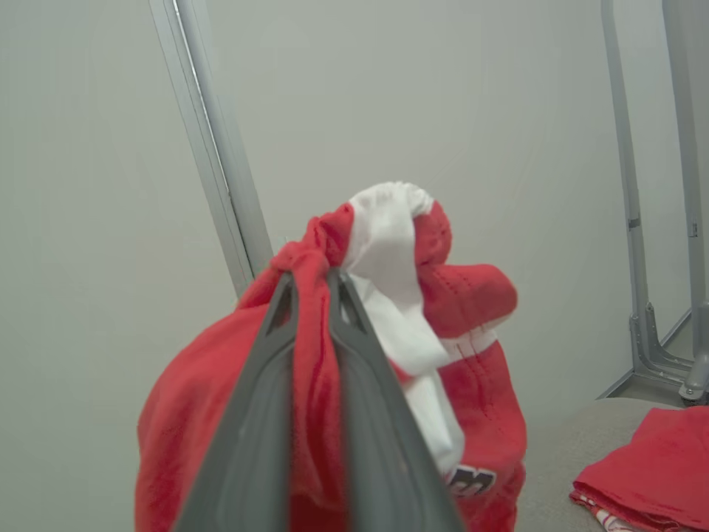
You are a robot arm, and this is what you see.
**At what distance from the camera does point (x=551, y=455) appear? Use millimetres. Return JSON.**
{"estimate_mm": 530}

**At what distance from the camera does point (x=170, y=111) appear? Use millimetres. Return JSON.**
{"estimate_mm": 418}

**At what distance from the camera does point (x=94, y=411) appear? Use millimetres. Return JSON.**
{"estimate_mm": 404}

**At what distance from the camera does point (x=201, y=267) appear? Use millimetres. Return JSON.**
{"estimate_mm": 456}

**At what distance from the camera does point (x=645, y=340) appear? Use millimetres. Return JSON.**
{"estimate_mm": 982}

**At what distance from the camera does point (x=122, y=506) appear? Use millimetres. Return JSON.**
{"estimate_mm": 426}

